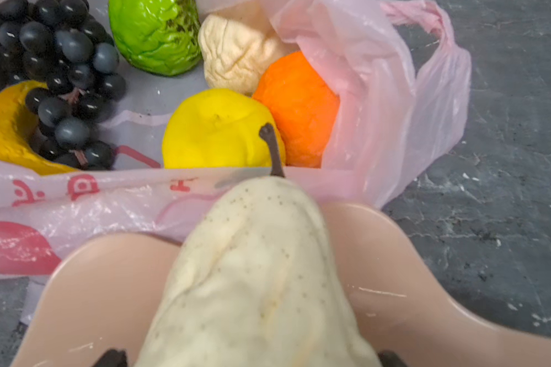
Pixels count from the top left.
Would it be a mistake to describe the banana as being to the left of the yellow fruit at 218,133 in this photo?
No.
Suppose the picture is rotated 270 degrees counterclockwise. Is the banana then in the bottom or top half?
Top.
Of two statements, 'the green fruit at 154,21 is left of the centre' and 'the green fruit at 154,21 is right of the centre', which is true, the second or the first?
The first.
